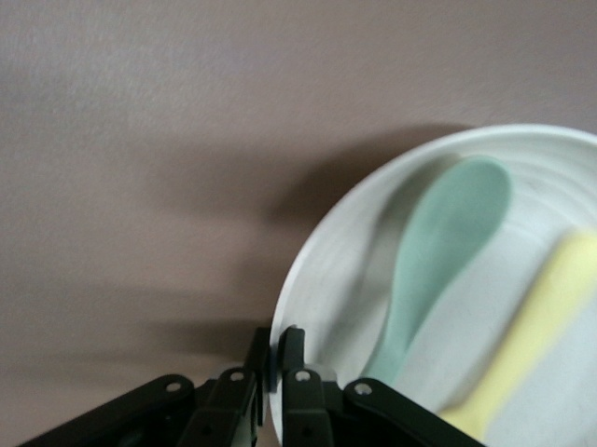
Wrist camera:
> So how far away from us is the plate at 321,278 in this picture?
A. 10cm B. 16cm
B.
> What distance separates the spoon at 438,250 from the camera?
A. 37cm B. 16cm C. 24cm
B.
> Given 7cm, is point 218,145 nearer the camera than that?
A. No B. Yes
A.
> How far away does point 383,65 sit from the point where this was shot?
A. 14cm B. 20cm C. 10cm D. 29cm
A.
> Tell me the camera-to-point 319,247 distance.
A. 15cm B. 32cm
A.
